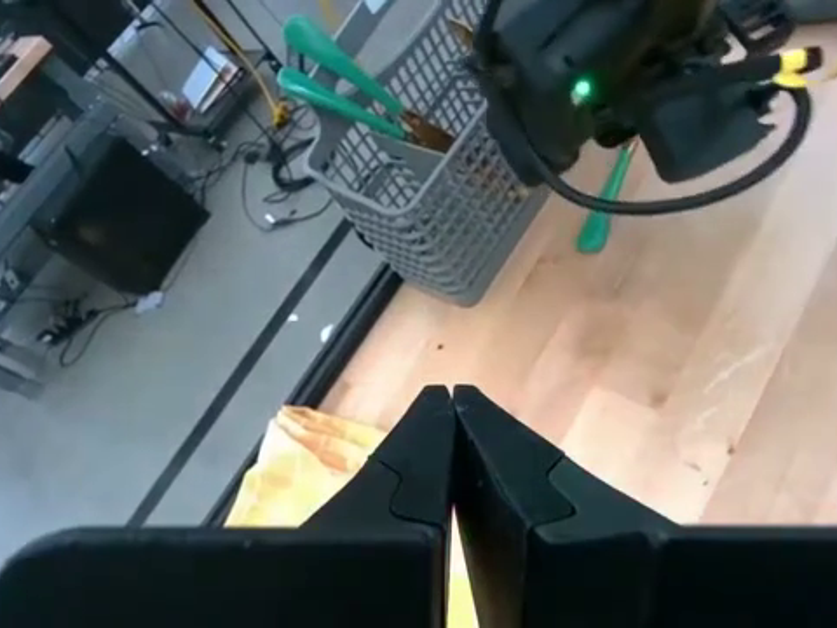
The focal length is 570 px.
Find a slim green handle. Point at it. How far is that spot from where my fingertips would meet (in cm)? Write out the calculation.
Where the fingertips would meet: at (445, 418), depth ≈ 11.0 cm
Slim green handle: at (293, 81), depth ≈ 38.6 cm
Ahead = object depth - fingertip depth = 38.6 - 11.0 = 27.6 cm
Right of the fingertips ≈ -7.9 cm
Down from the fingertips ≈ -18.3 cm
Distance = √(ahead² + right² + down²) = √(27.6² + (-7.9)² + (-18.3)²) = 34.0 cm
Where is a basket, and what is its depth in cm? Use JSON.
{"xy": [442, 210], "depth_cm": 40.7}
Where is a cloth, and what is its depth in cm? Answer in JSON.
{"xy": [316, 445], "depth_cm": 44.3}
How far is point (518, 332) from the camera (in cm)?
44.5
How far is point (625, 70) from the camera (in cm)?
27.5
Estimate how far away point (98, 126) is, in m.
2.160
